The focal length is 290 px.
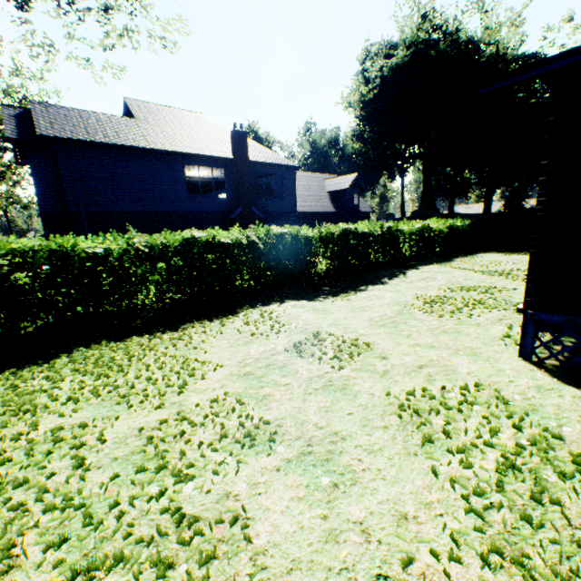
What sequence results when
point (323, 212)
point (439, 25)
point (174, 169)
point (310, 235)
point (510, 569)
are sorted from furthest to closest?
point (439, 25)
point (323, 212)
point (174, 169)
point (310, 235)
point (510, 569)

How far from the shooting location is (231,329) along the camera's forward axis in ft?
23.2

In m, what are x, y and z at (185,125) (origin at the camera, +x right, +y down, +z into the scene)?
(-7.36, -11.57, 20.39)

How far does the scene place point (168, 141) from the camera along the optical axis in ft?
58.5

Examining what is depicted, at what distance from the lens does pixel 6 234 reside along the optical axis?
78.9 metres

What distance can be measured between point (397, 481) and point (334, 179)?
3005cm

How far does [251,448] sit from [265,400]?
3.01ft

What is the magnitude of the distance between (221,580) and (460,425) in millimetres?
2904

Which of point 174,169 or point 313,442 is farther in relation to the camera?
point 174,169

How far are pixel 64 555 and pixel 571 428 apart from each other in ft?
16.7

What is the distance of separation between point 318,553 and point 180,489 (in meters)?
1.38

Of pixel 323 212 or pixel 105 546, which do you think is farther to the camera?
pixel 323 212

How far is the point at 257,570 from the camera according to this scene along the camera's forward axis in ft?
6.80

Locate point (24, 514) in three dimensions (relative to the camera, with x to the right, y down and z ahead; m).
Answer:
(-2.40, 2.01, 2.61)

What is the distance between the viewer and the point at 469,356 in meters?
5.41

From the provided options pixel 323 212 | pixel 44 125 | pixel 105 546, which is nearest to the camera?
pixel 105 546

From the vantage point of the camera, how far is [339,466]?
298 centimetres

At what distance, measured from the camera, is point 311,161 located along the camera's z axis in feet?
236

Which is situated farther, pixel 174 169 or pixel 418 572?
pixel 174 169

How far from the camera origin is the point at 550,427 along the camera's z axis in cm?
335

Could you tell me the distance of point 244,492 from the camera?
275 cm

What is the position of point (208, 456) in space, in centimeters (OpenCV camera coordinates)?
(-91, 183, 321)

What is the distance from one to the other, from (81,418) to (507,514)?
4925 mm
